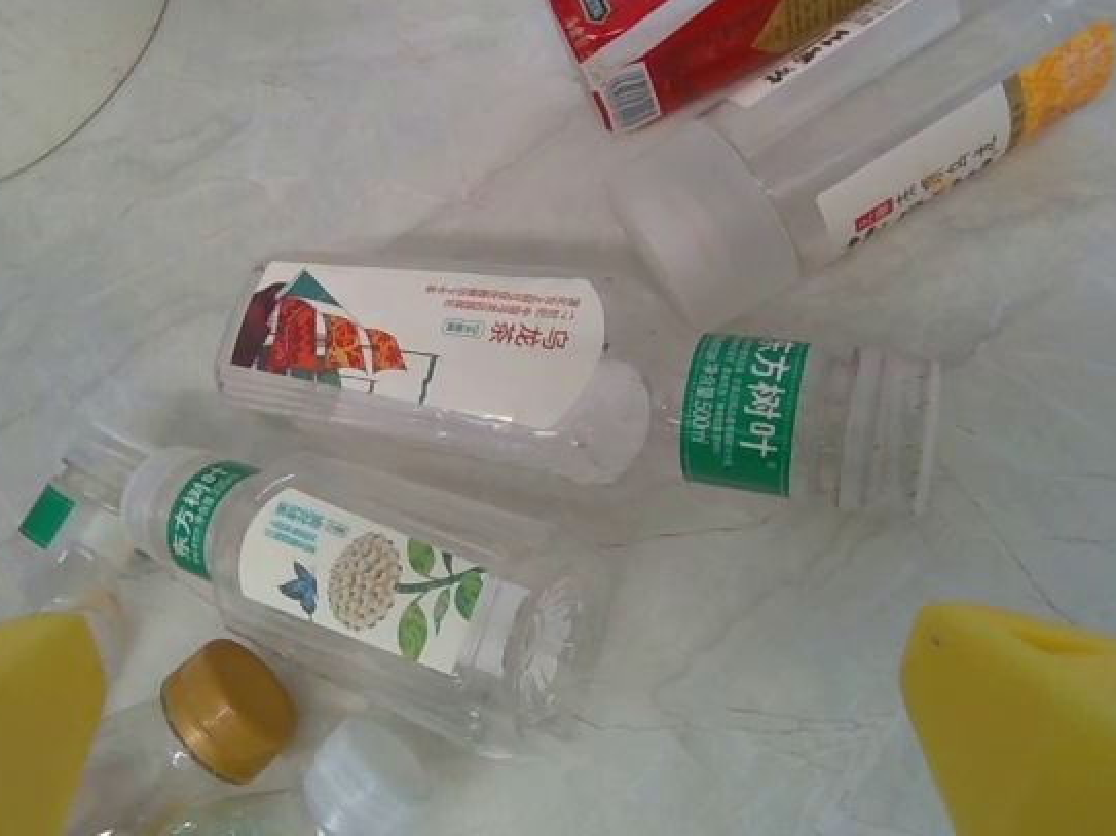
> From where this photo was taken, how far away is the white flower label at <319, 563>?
Approximately 21.4 cm
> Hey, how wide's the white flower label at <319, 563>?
Approximately 2.8 cm
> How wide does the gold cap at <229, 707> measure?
Approximately 3.8 cm
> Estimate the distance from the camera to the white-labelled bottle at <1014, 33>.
Approximately 20.8 cm
